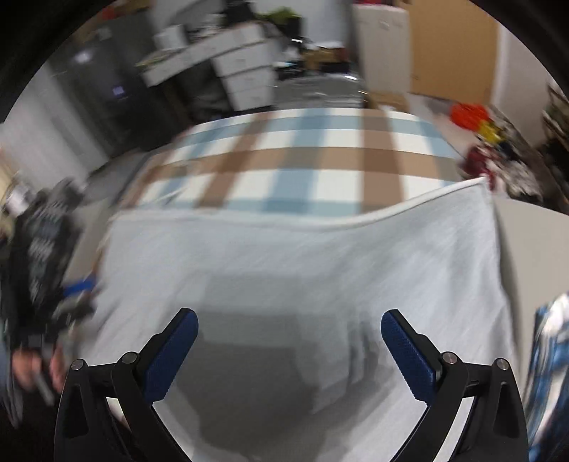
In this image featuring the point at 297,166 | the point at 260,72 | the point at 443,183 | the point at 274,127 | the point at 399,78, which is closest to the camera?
the point at 443,183

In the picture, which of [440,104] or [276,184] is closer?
[276,184]

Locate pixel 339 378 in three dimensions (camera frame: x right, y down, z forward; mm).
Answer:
(39, 103, 151)

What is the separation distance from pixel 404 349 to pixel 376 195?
22.0 cm

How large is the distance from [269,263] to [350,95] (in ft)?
3.559

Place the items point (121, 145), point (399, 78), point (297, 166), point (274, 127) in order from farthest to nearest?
point (121, 145), point (399, 78), point (274, 127), point (297, 166)

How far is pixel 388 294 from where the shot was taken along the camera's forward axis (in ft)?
0.565

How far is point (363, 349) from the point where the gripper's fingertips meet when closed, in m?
0.079

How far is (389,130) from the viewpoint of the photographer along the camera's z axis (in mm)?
335

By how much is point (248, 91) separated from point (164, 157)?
3.704 ft

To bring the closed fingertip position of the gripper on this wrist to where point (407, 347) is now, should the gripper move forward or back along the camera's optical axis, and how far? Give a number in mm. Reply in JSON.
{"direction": "back", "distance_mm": 49}

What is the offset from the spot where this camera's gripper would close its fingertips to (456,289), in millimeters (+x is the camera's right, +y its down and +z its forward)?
(145, -1, 22)

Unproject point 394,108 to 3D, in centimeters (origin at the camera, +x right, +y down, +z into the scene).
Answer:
(55.0, -73.7, 89.4)

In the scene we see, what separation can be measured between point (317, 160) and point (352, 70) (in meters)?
0.994

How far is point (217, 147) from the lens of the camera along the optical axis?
417 millimetres

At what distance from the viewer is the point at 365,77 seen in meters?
0.925

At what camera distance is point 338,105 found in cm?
94.2

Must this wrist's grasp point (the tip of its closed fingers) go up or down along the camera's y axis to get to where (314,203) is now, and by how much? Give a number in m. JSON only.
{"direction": "up", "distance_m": 0.094}

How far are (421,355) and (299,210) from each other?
0.229m

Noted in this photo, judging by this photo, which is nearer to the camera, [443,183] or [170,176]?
[443,183]

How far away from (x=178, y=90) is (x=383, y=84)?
1.649 meters

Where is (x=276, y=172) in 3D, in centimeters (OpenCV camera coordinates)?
(-2.1, -11.7, 32.6)

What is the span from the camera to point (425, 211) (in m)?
0.194

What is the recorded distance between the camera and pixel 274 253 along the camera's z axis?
0.709 feet

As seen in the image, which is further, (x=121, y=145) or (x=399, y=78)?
(x=121, y=145)

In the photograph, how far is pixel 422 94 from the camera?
4.055 feet

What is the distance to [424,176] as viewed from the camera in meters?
0.263
